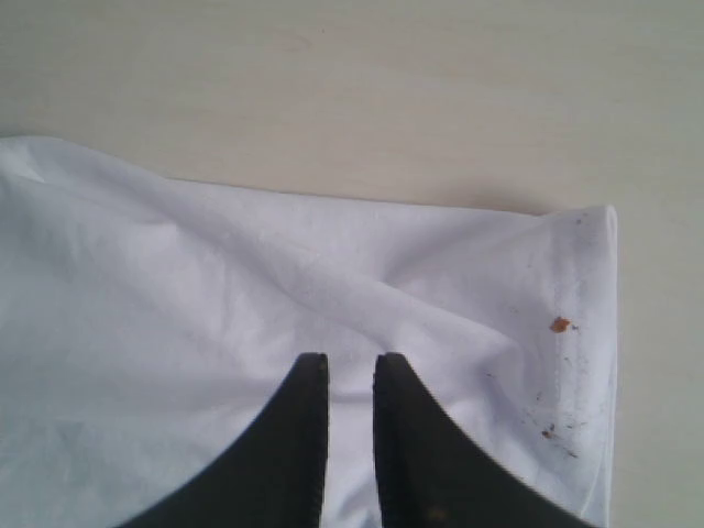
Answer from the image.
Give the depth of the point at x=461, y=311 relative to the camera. Its depth is about 0.250 m.
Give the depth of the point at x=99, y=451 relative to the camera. Its depth is about 0.265 m.
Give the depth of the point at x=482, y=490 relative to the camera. Its depth is about 0.069 m.
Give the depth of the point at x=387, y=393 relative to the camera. Its depth is about 0.097 m.
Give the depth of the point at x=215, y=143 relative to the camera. Its depth is about 0.288 m.
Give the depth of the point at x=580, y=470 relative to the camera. Its depth is about 0.229 m.
